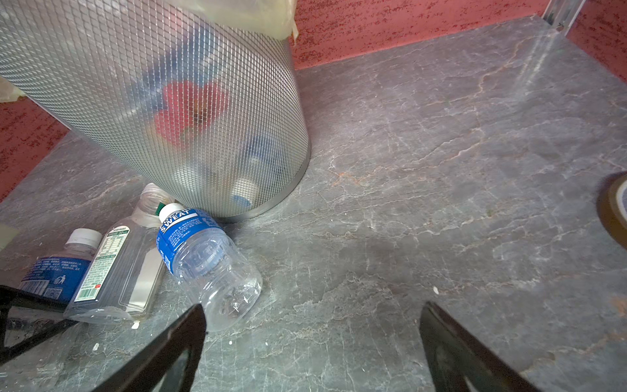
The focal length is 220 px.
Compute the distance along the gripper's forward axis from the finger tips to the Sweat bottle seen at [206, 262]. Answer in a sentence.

Measured along the approach axis, the fingertips are short of the Sweat bottle seen at [206, 262] by 97mm.

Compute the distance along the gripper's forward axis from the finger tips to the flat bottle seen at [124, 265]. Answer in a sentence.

Measured along the approach axis, the fingertips are short of the flat bottle seen at [124, 265] by 121mm.

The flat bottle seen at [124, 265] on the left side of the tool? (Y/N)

Y.

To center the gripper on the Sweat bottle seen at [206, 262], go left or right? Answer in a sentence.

To reach the Sweat bottle seen at [206, 262], the hand has to go left.

